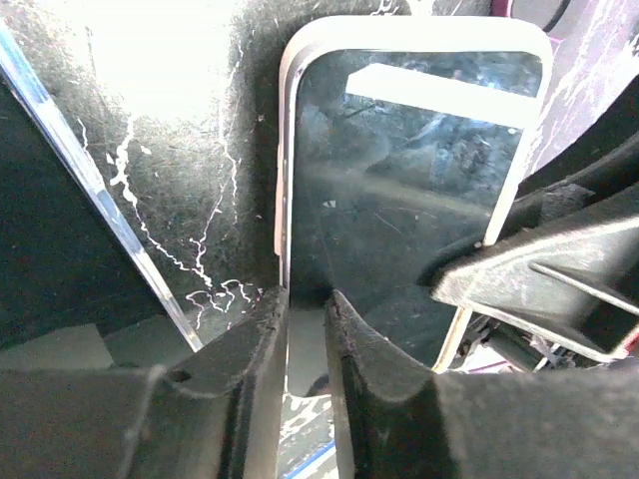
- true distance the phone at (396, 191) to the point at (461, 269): 1.6 in
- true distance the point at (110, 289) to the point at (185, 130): 1.7 in
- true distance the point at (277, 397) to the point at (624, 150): 6.2 in
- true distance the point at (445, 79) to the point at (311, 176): 1.7 in
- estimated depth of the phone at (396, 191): 5.1 in
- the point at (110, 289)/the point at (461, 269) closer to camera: the point at (110, 289)
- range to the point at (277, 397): 3.8 in
